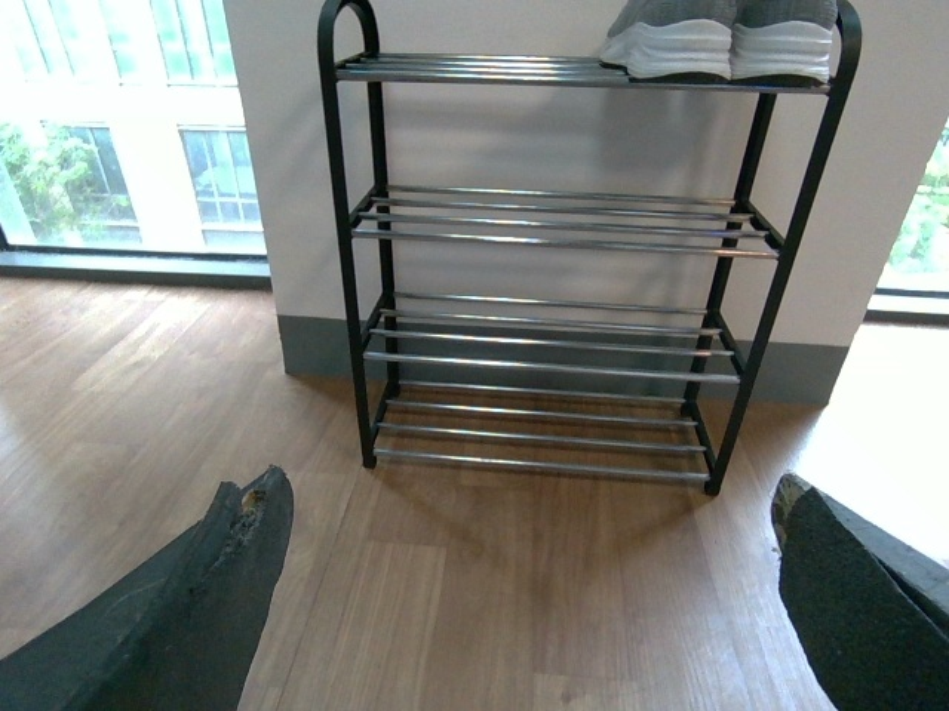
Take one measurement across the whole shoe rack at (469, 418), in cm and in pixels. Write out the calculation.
Actual size ~ 48.3 cm
Edges: (338, 247), (798, 247)
Size in pixels = 798 - 338 = 460 px
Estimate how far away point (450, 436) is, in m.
0.912
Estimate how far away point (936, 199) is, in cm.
121.8
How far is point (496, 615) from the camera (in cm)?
65.5
